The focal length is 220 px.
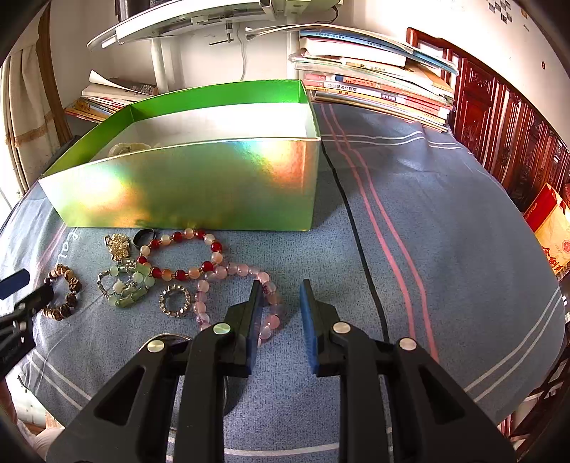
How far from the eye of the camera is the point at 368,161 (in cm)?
22.6

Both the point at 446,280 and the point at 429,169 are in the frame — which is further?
the point at 429,169

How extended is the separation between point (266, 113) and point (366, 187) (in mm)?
176

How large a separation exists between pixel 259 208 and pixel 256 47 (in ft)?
1.79

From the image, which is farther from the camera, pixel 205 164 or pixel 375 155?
pixel 375 155

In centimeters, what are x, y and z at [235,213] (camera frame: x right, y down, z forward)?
(-3.1, -1.3, 14.7)

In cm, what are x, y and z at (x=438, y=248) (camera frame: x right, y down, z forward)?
(13.0, 1.4, 14.8)

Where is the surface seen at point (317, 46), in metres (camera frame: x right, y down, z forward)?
(0.056, -0.292, 0.250)

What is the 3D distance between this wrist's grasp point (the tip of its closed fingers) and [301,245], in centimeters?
3.9

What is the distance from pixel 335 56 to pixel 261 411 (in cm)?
43.5

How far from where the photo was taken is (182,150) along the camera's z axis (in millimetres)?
109

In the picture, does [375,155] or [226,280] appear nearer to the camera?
[226,280]

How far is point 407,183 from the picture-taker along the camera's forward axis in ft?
0.67

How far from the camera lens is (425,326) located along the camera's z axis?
0.354 ft

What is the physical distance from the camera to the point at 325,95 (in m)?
0.35

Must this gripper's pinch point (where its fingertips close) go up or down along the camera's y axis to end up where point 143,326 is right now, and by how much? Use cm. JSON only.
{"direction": "down", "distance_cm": 2.5}

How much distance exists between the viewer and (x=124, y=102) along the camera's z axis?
14.42 inches

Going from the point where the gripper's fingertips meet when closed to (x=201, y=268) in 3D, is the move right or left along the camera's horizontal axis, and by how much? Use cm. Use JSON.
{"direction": "left", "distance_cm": 5.5}

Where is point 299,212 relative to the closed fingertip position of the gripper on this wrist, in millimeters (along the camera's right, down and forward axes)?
(11, -49, 16)

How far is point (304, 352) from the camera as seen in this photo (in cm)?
10.6

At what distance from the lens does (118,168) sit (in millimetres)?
114

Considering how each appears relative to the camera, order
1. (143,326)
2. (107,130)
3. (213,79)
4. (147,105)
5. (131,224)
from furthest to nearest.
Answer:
(213,79), (147,105), (107,130), (131,224), (143,326)

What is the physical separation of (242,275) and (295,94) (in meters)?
0.24

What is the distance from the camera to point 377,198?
7.36 inches

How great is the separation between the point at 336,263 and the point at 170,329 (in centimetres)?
11.6

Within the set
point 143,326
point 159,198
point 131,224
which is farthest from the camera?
point 131,224
